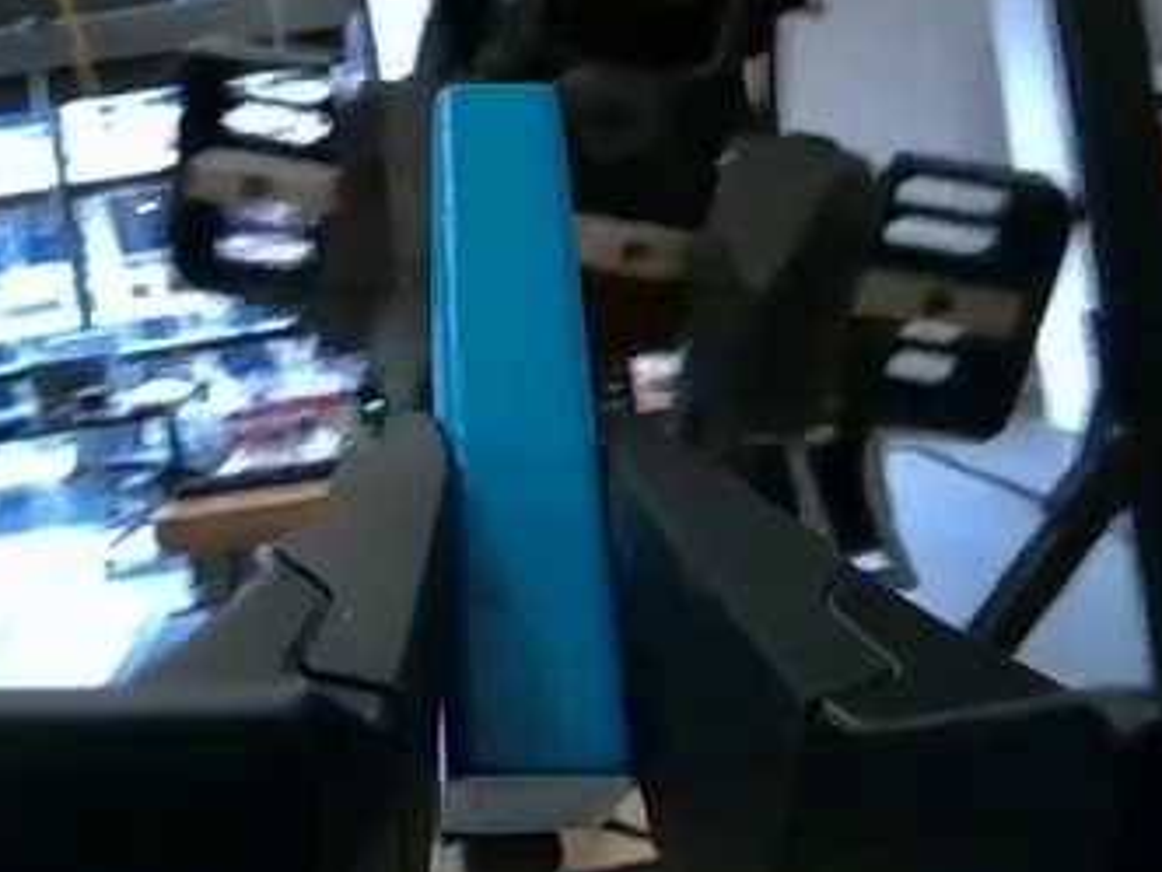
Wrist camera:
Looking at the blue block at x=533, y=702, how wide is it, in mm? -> Just about 14 mm.
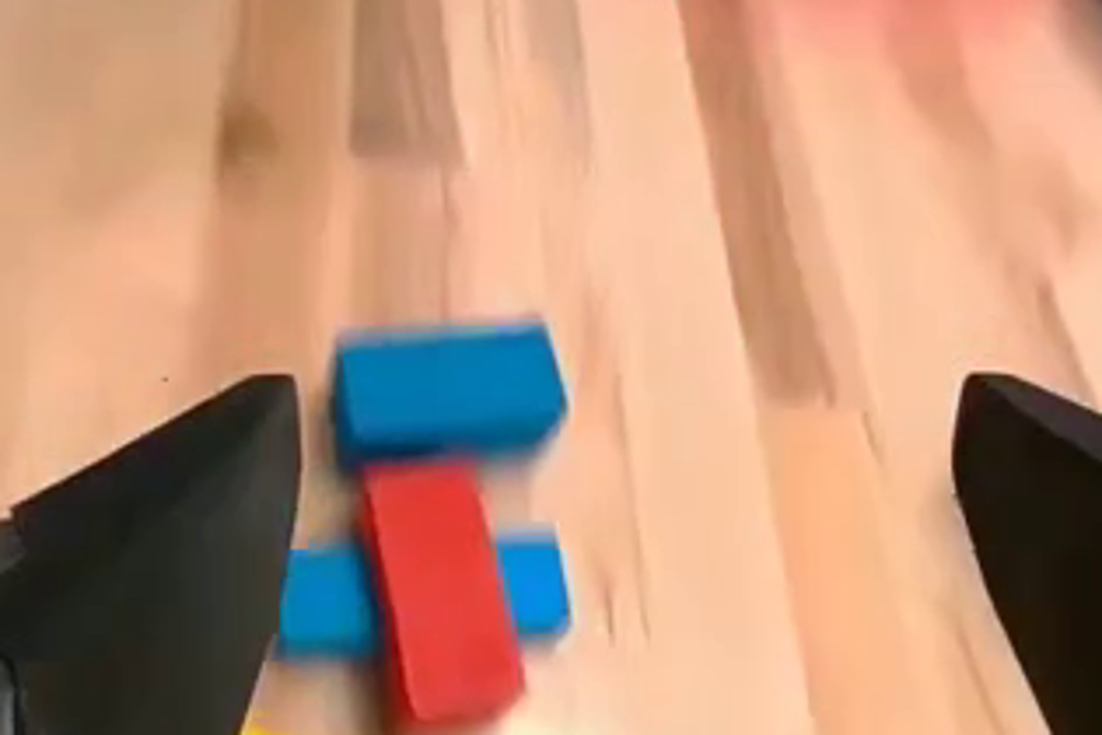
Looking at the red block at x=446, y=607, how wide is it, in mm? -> Just about 30 mm.
